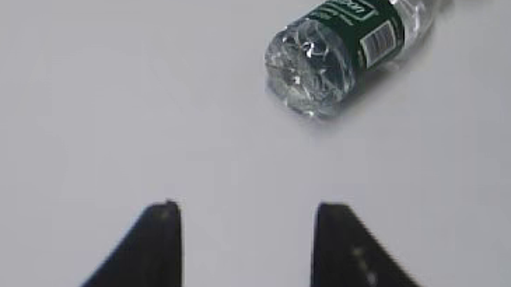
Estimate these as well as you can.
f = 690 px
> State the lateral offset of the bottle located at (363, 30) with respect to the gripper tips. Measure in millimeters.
80 millimeters to the right
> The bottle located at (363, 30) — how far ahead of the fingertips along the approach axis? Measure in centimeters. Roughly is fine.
32 centimeters
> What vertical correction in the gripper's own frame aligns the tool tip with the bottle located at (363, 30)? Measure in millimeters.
63 millimeters down
